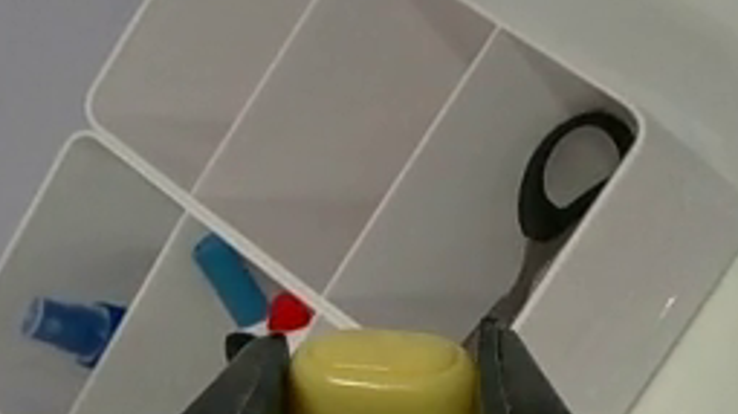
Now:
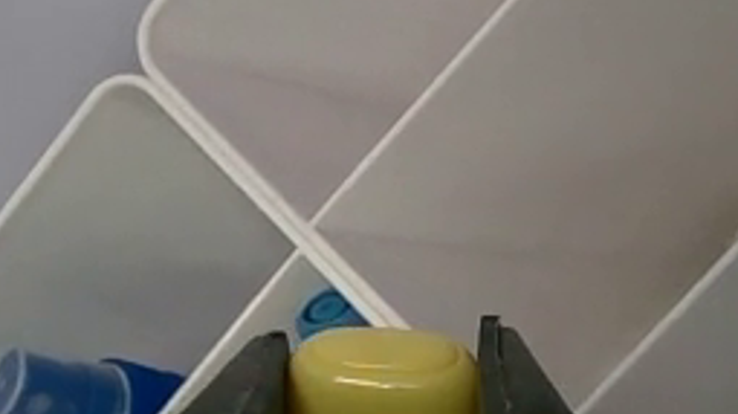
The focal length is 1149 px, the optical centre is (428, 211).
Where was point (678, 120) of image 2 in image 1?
[418, 110]
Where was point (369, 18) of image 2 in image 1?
[227, 77]
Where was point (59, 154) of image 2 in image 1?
[51, 181]
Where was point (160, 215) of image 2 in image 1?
[116, 211]
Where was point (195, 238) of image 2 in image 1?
[140, 223]
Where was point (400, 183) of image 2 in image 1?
[239, 165]
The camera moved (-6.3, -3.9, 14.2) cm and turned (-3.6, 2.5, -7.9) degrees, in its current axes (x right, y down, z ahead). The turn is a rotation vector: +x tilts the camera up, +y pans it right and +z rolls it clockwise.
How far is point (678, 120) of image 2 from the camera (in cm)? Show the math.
Match in image 1: (418, 110)
Lens distortion: small
Without the rotation = (418, 110) rotated by (3.6, -2.5, 7.9) degrees = (387, 33)
Disparity in x = 387 - 678 = -291 px
Pixels from centre = 387 - 428 = -41 px
Depth = (focal length * move right - pixels from centre * move ahead) / disparity = (1149 * (-6.3) - (-41) * 14.2) / (-291) = (-7238.7 - (-582.2)) / (-291) = -6656.5 / (-291) = 22.9 cm
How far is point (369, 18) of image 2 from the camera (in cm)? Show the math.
Match in image 1: (227, 77)
Lens distortion: small
Without the rotation = (227, 77) rotated by (3.6, -2.5, 7.9) degrees = (199, -28)
Disparity in x = 199 - 369 = -170 px
Pixels from centre = 199 - 428 = -229 px
Depth = (focal length * move right - pixels from centre * move ahead) / disparity = (1149 * (-6.3) - (-229) * 14.2) / (-170) = (-7238.7 - (-3251.8)) / (-170) = -3986.9 / (-170) = 23.5 cm
